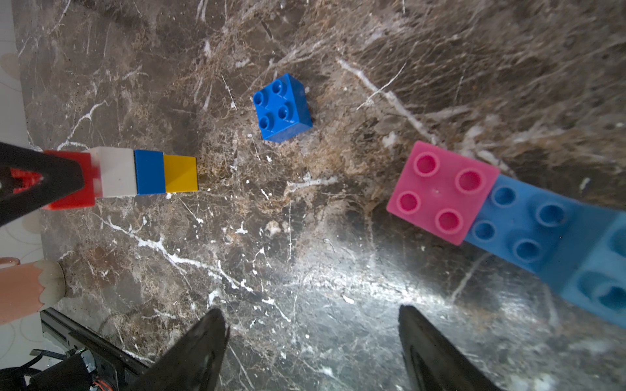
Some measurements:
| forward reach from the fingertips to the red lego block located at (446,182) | 1.9 cm. |
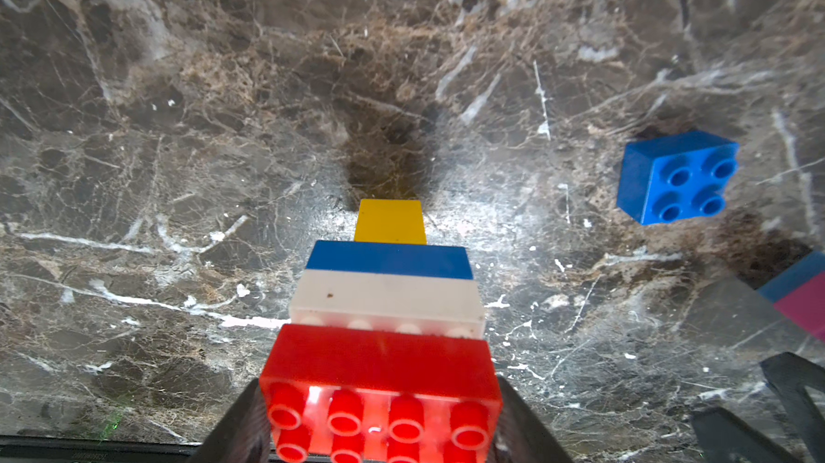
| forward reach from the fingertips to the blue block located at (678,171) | 6.1 cm. |
